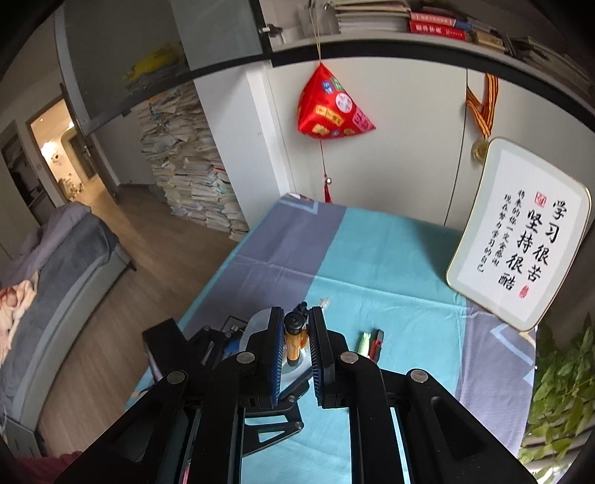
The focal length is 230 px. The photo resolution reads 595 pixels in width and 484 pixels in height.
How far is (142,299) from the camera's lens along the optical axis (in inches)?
43.01

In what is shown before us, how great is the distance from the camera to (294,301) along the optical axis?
1.127 feet

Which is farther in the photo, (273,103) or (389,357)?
(273,103)

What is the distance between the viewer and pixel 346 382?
69mm

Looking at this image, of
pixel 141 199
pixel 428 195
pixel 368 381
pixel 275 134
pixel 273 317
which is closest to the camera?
pixel 368 381

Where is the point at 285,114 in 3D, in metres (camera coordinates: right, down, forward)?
(-0.032, -0.408, 0.581)

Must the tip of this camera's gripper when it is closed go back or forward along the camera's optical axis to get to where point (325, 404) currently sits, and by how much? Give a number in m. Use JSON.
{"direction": "back", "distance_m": 0.063}

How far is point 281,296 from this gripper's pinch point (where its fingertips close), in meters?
0.23

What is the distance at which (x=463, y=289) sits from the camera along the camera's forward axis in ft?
0.92

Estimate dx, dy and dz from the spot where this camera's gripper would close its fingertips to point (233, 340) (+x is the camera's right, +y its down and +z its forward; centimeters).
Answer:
(-7.0, 5.7, 10.3)

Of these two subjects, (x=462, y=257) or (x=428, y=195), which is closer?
(x=462, y=257)

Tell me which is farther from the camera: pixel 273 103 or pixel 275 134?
pixel 275 134

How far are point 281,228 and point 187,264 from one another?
965mm

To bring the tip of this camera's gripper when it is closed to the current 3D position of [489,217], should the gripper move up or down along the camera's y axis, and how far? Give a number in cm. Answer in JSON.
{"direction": "up", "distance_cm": 8.6}

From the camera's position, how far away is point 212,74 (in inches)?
19.40

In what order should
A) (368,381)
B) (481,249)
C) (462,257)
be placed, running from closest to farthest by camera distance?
(368,381), (481,249), (462,257)

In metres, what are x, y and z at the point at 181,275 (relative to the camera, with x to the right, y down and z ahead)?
(-0.640, 0.118, 1.168)

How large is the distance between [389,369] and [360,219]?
0.945 ft

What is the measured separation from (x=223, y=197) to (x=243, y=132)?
1.727 ft

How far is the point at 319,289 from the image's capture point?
350mm

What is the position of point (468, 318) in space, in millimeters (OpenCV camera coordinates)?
(253, 94, 257)

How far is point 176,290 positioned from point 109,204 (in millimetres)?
2503

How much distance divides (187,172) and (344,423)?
129.4 centimetres

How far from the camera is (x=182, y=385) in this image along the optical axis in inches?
2.35

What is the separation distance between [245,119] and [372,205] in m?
0.47

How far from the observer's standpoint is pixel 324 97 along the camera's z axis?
0.40m

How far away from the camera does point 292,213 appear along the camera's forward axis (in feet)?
1.61
